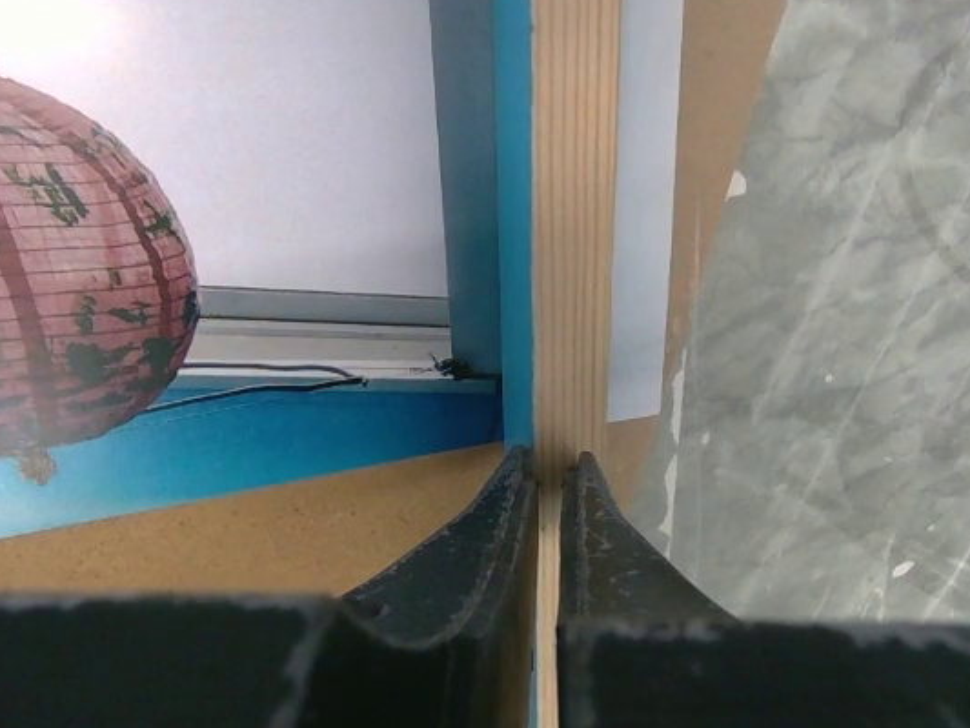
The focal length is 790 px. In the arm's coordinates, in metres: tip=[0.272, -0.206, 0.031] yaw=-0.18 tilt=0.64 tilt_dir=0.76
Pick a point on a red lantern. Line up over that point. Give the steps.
Red lantern: pixel (2, 239)
Where the gripper would land: (522, 424)
Offset right in the image: about -0.082 m
Offset up in the image: about 0.046 m
Image right, in the arm's axes = (cos(yaw), sin(yaw)) = (cos(-0.18), sin(-0.18)) = (0.984, -0.179)
Image up, in the arm's axes = (-sin(yaw), cos(yaw)) = (0.179, 0.984)
Move = offset right * image right + offset up * image up = -0.082 * (0.984, -0.179) + 0.046 * (0.179, 0.984) = (-0.072, 0.060) m
Goal = tip + move = (0.272, -0.206) + (-0.072, 0.060) = (0.200, -0.146) m
Length of the move = sqrt((-0.072)^2 + 0.060^2) = 0.094 m
Already lined up (within 0.02 m)? 0.094 >= 0.02, so no
